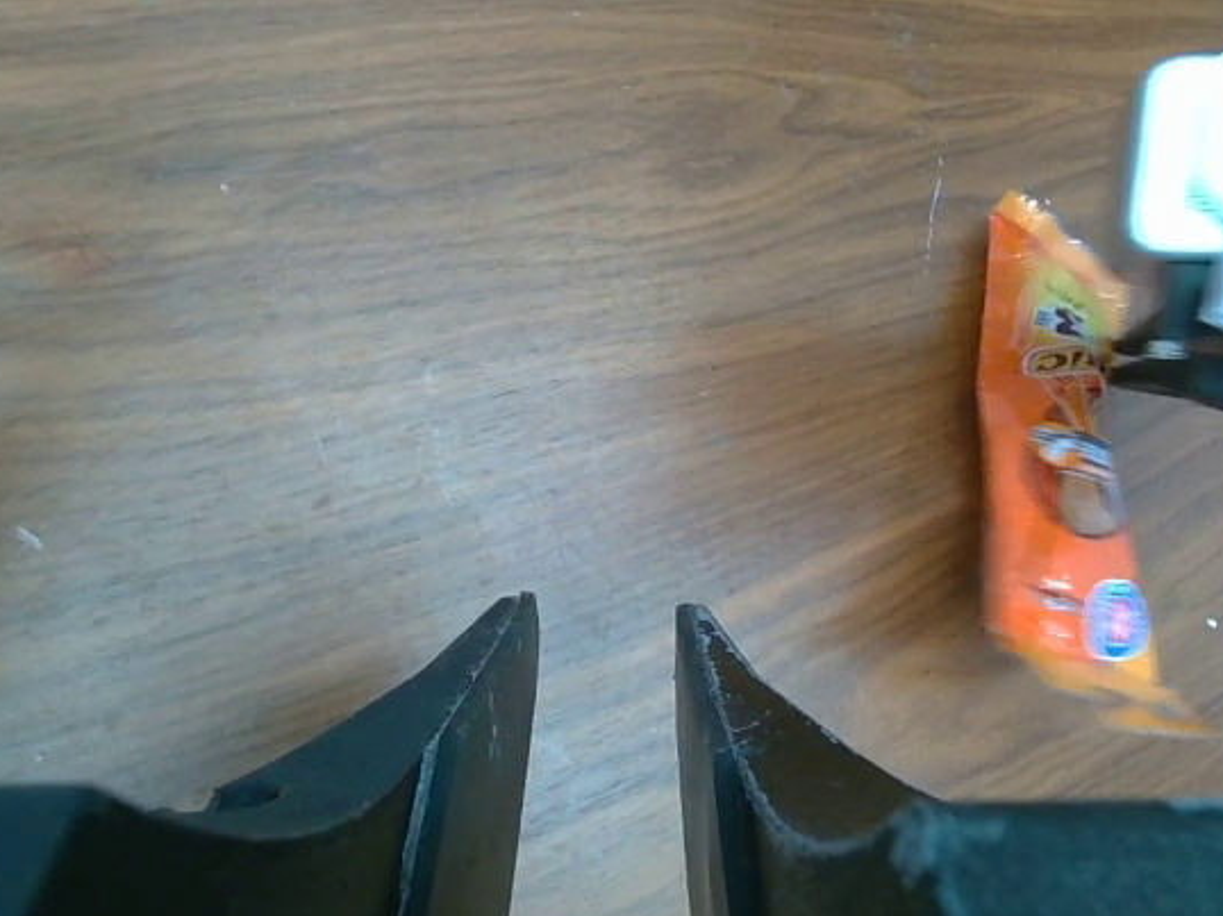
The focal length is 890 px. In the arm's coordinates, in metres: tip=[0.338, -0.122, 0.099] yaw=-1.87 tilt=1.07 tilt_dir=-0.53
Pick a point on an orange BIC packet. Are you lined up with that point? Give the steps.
Orange BIC packet: at (1065, 608)
Going straight down, the gripper lands at: (488, 628)
Gap right in the image ≈ 0.167 m
Gap up in the image ≈ 0.007 m
Image right, in the arm's axes = (cos(yaw), sin(yaw)) = (cos(-1.87), sin(-1.87)) = (-0.295, -0.956)
Image up, in the arm's axes = (-sin(yaw), cos(yaw)) = (0.956, -0.295)
Move = gap right × image right + gap up × image up = 0.167 × (-0.295, -0.956) + 0.007 × (0.956, -0.295) = (-0.043, -0.162) m
Target = tip + move = (0.338, -0.122) + (-0.043, -0.162) = (0.295, -0.284) m
Distance to move = √((-0.043)² + (-0.162)²) = 0.168 m
Lined up (within 0.02 m)? 0.168 ≥ 0.02, so no
